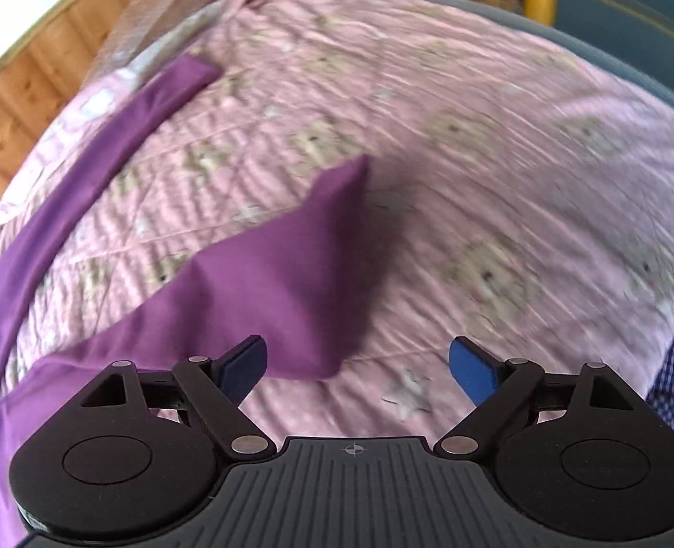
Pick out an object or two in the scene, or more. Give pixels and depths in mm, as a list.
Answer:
- purple trousers [275,286]: 218 mm
- pink sheet [518,176]: 228 mm

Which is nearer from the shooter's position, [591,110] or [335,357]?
[335,357]

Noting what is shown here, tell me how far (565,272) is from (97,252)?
0.409 meters

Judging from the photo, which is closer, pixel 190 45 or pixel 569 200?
pixel 569 200

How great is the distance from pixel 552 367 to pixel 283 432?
0.531 ft

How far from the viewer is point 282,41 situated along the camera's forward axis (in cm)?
39.5

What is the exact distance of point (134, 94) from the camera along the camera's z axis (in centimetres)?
44.6

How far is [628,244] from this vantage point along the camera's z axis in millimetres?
185

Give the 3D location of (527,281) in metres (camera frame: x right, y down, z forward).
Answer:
(0.116, 0.006, 0.197)

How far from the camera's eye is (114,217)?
12.71 inches

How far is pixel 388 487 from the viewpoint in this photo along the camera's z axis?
0.048 meters

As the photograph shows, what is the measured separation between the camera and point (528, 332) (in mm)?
184

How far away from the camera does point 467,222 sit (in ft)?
0.735

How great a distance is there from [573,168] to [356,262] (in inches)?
7.19

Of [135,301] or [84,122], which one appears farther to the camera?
[84,122]

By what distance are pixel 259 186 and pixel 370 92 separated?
0.139 metres

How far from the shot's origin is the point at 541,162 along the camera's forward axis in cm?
22.8

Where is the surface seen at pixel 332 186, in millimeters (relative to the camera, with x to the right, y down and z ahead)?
(-4, -64, 255)
